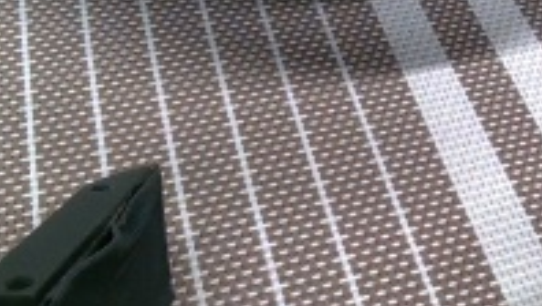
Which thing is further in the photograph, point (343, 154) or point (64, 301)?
point (343, 154)

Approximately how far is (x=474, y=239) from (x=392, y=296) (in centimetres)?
1.9

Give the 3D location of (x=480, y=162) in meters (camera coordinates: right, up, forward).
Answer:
(0.042, -0.002, 0.114)

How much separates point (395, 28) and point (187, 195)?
0.197 feet

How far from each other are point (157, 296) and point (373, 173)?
46mm

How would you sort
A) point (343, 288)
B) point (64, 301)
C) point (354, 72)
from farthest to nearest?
point (354, 72) > point (343, 288) > point (64, 301)

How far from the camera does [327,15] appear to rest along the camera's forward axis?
0.136m

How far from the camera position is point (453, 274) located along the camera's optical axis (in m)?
0.102

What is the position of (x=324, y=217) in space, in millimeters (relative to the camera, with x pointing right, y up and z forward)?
(10, -12, 109)

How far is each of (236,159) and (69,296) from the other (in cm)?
5.5

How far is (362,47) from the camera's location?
130 mm

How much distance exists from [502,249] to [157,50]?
0.269ft

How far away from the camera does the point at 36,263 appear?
0.067 meters

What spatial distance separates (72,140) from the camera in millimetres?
120

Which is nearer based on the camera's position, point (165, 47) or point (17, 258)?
point (17, 258)

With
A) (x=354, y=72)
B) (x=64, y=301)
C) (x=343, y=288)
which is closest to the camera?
(x=64, y=301)

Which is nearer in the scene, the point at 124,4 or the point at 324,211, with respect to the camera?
the point at 324,211

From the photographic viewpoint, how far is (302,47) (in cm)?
13.1

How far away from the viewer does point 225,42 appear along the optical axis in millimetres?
132

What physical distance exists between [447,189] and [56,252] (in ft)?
0.234

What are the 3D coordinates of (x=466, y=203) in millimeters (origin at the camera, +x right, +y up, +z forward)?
(37, -10, 109)

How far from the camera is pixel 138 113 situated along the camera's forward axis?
123 mm

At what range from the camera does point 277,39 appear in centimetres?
13.2
